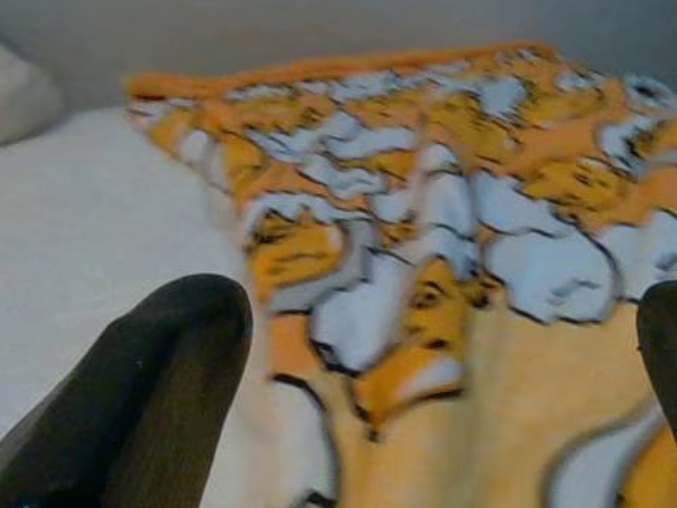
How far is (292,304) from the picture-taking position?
447mm

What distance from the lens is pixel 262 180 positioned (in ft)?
2.102

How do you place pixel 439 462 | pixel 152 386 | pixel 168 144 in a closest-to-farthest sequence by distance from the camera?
pixel 152 386
pixel 439 462
pixel 168 144

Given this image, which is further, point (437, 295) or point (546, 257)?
point (546, 257)

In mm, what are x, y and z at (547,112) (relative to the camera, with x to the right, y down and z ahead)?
(276, -187, 810)

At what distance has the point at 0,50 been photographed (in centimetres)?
97.5

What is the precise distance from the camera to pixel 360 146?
775 millimetres

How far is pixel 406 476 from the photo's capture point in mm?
286

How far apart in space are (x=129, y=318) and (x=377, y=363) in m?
0.298

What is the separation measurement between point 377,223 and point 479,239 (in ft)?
0.304

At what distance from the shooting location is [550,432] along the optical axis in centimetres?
32.9

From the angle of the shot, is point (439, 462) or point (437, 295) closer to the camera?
point (439, 462)

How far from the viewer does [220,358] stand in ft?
0.308

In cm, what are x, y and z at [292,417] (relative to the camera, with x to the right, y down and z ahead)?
(-2.5, 9.1, 35.3)

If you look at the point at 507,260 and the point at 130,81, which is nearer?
the point at 507,260

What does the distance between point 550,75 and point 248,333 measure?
3.111ft

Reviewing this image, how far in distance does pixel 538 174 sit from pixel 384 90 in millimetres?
389

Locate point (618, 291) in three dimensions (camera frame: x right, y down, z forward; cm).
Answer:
(20.5, 2.8, 44.4)

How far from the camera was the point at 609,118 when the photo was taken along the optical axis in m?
0.756

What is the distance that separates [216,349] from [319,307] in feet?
1.148

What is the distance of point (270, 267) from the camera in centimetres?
50.0

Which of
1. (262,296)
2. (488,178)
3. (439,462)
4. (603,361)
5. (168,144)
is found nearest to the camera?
(439,462)

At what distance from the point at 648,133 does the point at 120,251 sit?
0.587 metres
